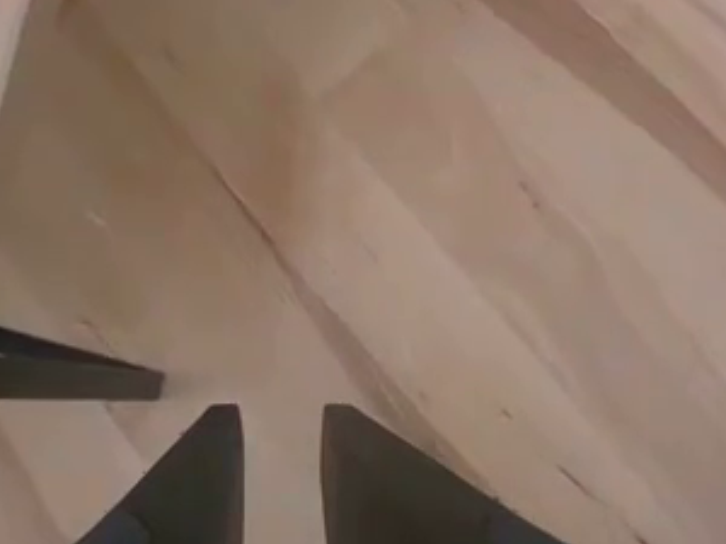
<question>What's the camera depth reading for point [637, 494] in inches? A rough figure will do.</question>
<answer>11</answer>
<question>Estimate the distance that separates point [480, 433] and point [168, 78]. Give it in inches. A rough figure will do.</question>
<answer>7</answer>
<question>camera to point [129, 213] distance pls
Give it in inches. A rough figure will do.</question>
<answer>12</answer>
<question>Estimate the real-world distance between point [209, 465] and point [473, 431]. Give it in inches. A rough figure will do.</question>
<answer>8</answer>
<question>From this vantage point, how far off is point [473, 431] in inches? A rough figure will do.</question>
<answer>11</answer>
